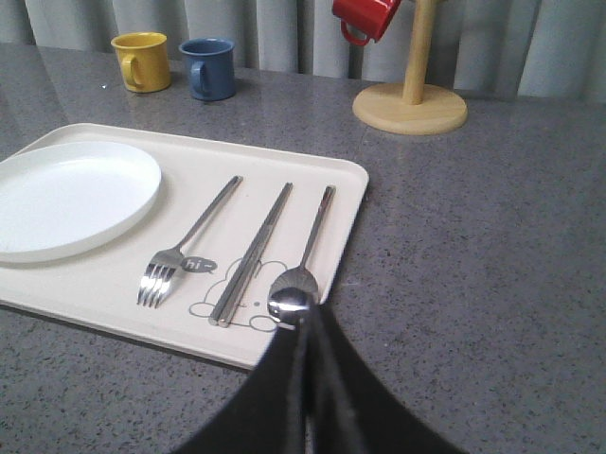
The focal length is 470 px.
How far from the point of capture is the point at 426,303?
34.6 cm

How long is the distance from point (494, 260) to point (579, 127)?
12.09 inches

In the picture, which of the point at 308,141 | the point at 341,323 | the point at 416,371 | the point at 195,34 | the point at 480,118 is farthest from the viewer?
the point at 195,34

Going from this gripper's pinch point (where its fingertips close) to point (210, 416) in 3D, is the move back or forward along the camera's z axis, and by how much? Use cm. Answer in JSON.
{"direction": "forward", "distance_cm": 15.9}

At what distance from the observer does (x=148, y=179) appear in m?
0.464

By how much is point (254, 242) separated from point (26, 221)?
0.684ft

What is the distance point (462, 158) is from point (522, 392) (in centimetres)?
29.4

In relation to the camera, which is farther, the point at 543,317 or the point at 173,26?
the point at 173,26

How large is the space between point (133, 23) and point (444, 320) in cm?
70.3

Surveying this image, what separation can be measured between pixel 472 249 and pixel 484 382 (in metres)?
0.131

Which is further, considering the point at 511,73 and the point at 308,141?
the point at 511,73

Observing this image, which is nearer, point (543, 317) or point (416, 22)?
point (543, 317)

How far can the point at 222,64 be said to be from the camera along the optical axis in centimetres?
63.1

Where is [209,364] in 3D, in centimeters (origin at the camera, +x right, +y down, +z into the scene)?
(-5.9, 9.7, 30.5)

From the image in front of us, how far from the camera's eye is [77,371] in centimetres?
30.2

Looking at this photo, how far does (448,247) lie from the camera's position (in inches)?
15.64

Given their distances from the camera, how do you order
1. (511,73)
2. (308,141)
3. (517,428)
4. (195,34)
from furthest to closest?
(195,34)
(511,73)
(308,141)
(517,428)

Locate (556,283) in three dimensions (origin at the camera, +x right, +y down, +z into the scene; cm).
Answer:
(19.7, 5.2, 36.2)

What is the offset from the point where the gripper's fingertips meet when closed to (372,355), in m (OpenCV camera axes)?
(0.045, 0.060, 0.192)

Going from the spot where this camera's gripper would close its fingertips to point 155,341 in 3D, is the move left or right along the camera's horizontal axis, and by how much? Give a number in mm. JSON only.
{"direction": "left", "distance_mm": 99}

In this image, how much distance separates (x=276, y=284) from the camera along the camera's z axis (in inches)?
13.65

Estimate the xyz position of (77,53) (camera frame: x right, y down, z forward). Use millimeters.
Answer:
(-388, -284, 820)

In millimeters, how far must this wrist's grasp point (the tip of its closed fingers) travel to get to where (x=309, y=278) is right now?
232

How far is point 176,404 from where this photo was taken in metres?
0.282

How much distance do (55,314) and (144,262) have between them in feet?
0.244

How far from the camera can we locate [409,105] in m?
0.607

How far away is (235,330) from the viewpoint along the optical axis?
0.325 m
